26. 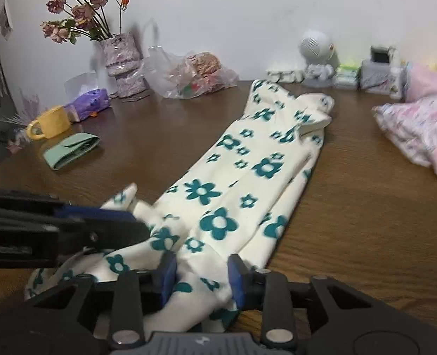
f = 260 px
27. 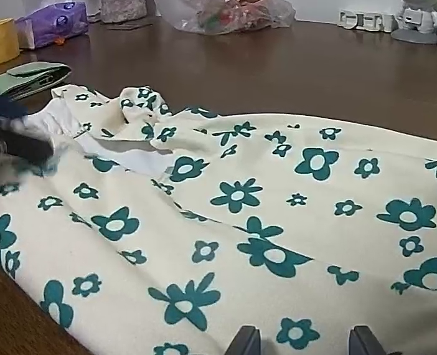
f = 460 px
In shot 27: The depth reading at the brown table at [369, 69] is 49.7cm.
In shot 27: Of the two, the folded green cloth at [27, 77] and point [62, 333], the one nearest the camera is point [62, 333].
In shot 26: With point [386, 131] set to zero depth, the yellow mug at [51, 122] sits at 35.8cm.
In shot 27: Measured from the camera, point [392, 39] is 63.2cm away.
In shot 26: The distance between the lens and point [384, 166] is 24.3cm.
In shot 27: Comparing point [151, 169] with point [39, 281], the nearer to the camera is point [39, 281].
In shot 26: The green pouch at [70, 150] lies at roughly 42.6cm from the camera.
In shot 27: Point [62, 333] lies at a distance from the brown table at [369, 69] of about 43.0cm.
